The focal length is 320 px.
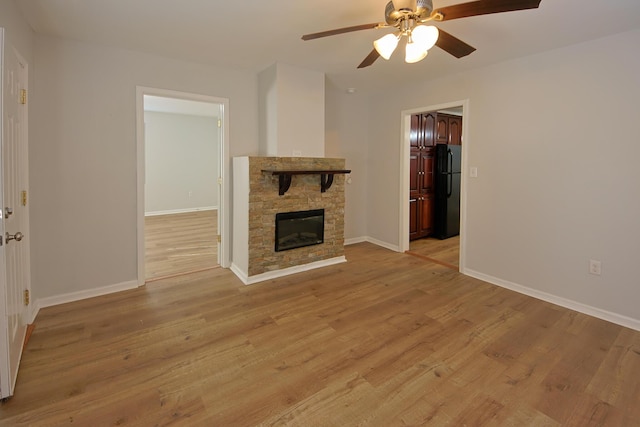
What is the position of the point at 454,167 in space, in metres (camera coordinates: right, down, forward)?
(2.34, -0.80, 5.54)

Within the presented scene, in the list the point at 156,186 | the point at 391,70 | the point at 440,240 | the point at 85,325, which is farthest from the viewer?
the point at 156,186

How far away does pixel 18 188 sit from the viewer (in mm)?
2305

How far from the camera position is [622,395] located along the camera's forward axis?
187cm

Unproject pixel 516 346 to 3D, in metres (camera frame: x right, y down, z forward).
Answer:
(1.45, 0.98, 2.36)

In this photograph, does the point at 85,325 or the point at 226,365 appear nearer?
the point at 226,365

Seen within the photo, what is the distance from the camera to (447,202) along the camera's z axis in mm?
5512

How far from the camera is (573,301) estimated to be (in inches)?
118

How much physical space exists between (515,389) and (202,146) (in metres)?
8.26

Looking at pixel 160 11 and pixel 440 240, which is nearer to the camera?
pixel 160 11

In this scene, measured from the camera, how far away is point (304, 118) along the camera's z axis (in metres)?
3.91

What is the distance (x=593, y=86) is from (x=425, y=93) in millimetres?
1822

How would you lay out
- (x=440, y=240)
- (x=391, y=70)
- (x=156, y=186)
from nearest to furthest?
(x=391, y=70) < (x=440, y=240) < (x=156, y=186)

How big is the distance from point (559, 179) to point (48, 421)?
4175 millimetres

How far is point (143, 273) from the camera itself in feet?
11.3

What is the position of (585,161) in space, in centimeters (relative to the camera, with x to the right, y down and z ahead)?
(239, -47, 287)

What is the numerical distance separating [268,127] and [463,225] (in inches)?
105

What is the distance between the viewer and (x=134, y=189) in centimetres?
332

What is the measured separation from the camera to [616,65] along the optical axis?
2.66m

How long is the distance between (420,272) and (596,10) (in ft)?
9.31

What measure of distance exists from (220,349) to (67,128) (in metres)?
2.48

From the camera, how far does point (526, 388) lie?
1.91 meters
